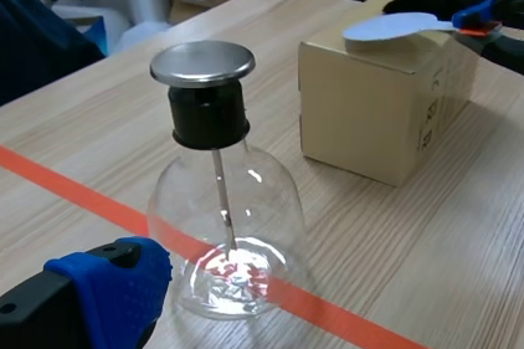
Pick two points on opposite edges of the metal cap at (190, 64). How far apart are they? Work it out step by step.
Real span ≈ 4.8 cm
Edge pixels: (150, 68), (254, 60)
Span in pixels = √((254 - 150)² + (68 - 60)²) = 104 px
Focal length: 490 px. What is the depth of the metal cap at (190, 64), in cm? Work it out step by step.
Distance from the camera = focal length · real span / span in pixels = 490 · 4.8 / 104 = 22.6 cm
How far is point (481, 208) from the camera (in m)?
0.384
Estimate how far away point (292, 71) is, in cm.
56.1
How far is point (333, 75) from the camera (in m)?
0.369
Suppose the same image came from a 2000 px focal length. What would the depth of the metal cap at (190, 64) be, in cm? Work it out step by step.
Distance from the camera = focal length · real span / span in pixels = 2000 · 4.8 / 104 = 92.3 cm
